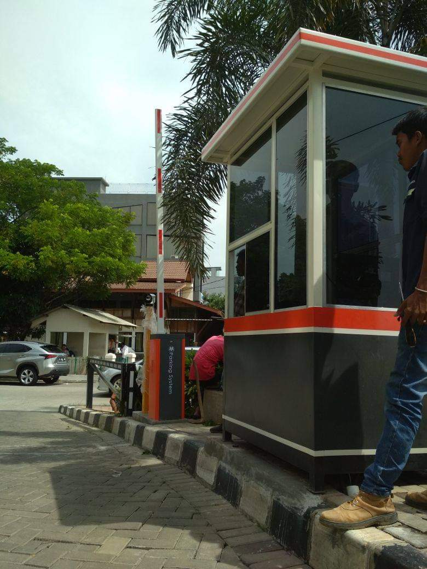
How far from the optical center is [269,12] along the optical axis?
720 centimetres

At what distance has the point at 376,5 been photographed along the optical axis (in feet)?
22.3

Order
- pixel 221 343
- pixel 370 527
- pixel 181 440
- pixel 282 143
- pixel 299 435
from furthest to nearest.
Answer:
pixel 221 343 → pixel 181 440 → pixel 282 143 → pixel 299 435 → pixel 370 527

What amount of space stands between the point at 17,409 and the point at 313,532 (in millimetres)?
10737

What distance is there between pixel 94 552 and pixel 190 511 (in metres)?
0.98

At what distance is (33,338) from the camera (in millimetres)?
29750

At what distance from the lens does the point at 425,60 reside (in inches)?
141

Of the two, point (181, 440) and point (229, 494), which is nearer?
point (229, 494)

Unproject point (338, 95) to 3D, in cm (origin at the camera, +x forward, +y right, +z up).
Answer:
(354, 84, 127)

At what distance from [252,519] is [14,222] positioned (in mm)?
28095

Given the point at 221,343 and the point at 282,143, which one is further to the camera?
the point at 221,343

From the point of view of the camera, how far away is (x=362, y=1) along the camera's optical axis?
650 cm

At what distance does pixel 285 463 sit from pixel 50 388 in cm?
1641

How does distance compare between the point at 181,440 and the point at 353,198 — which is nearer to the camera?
the point at 353,198

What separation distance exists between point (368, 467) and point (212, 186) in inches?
238

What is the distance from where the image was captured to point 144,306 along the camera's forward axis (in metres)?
8.08

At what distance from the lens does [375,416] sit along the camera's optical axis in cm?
326

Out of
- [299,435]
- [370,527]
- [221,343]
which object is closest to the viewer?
[370,527]

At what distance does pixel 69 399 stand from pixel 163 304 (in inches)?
343

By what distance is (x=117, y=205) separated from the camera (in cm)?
5441

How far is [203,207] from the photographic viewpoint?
26.7ft

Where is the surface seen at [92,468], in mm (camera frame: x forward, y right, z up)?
(5590, -1283, -1958)

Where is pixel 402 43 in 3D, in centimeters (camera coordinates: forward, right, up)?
(731, 263, 335)
